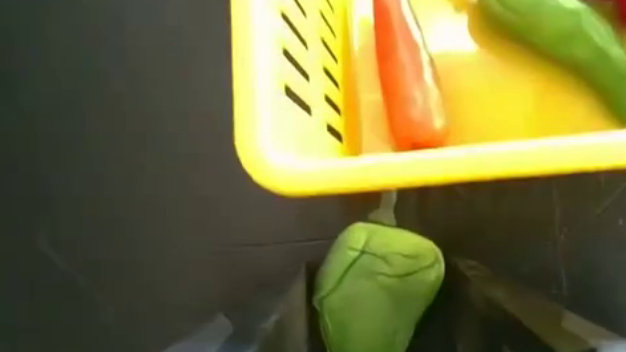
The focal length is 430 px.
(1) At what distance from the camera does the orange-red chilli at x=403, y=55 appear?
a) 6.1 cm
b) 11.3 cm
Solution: b) 11.3 cm
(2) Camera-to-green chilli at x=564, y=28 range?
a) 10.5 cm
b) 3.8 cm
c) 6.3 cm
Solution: a) 10.5 cm
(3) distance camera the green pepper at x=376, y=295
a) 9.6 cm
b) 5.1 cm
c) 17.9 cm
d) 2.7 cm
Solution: a) 9.6 cm
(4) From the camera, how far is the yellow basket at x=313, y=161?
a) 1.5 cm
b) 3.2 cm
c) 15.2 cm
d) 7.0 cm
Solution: d) 7.0 cm
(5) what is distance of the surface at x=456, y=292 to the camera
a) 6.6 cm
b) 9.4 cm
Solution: b) 9.4 cm
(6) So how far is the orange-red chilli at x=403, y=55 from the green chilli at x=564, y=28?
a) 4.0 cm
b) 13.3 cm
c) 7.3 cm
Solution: a) 4.0 cm
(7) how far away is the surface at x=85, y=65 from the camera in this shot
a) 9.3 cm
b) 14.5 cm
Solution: b) 14.5 cm
